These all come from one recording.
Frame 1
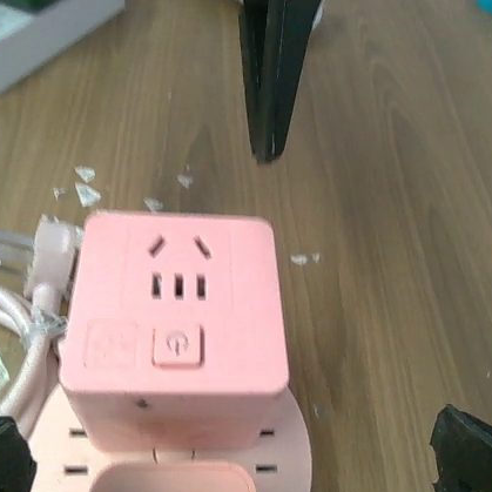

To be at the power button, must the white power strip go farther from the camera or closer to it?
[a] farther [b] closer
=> [b]
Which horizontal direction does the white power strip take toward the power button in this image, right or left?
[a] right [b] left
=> [a]
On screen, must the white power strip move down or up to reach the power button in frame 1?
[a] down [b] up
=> [a]
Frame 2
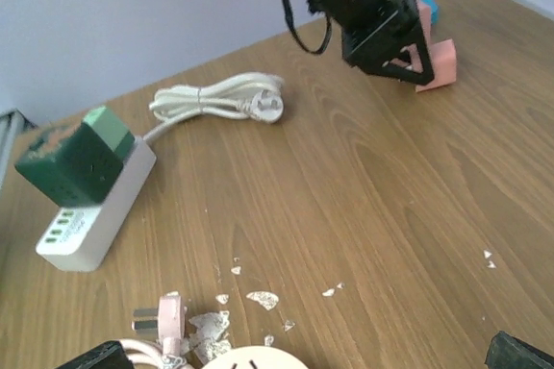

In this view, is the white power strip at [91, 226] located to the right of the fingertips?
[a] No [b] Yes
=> [a]
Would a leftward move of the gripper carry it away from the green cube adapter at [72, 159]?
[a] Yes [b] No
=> [b]
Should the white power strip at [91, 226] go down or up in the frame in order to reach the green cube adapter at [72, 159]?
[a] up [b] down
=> [a]
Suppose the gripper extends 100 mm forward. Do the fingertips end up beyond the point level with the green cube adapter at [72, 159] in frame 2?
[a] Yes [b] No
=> [b]
